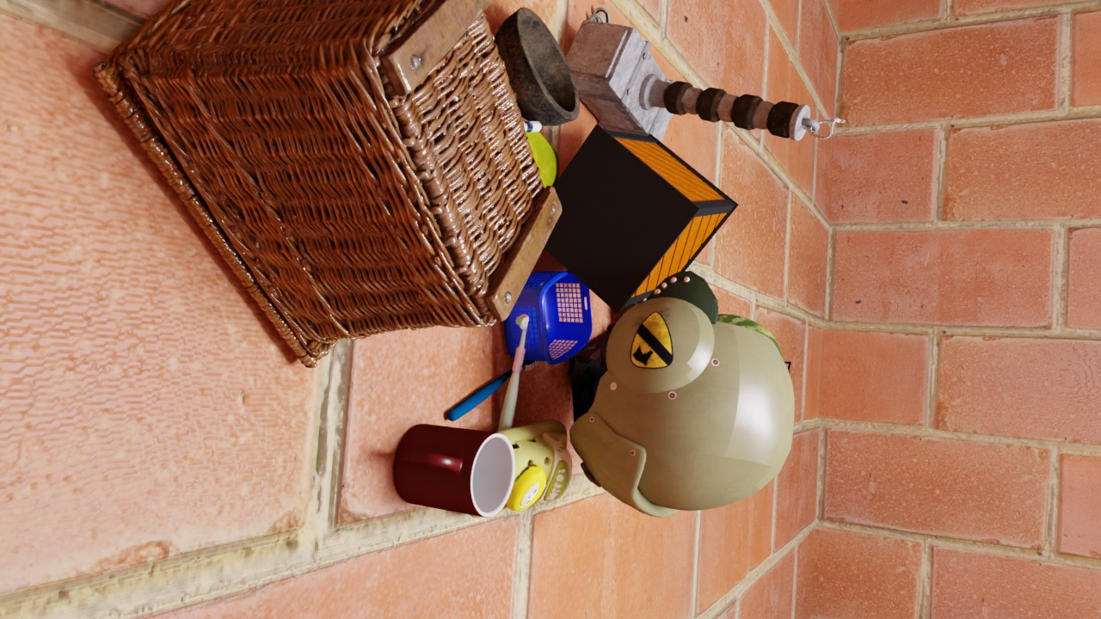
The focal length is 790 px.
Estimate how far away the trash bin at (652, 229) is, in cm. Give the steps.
Edges: (565, 168), (687, 267)
True size parallel to the image plane: about 17.9 cm
Size in pixels = sqrt((687 - 565)^2 + (267 - 168)^2) = 157 px
Depth = focal length * true size / size in pixels = 790 * 17.9 / 157 = 90.1 cm
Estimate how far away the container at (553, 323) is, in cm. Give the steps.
Edges: (550, 271), (550, 364)
True size parallel to the image plane: about 10.3 cm
Size in pixels = 364 - 271 = 93 px
Depth = focal length * true size / size in pixels = 790 * 10.3 / 93 = 87.5 cm
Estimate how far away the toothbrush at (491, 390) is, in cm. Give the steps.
Edges: (445, 419), (528, 361)
True size parallel to the image plane: about 10.6 cm
Size in pixels = sqrt((528 - 445)^2 + (419 - 361)^2) = 101 px
Depth = focal length * true size / size in pixels = 790 * 10.6 / 101 = 82.9 cm
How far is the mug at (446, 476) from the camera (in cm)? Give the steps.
Edges: (392, 470), (514, 470)
True size parallel to the image plane: about 10.6 cm
Size in pixels = 514 - 392 = 122 px
Depth = focal length * true size / size in pixels = 790 * 10.6 / 122 = 68.6 cm
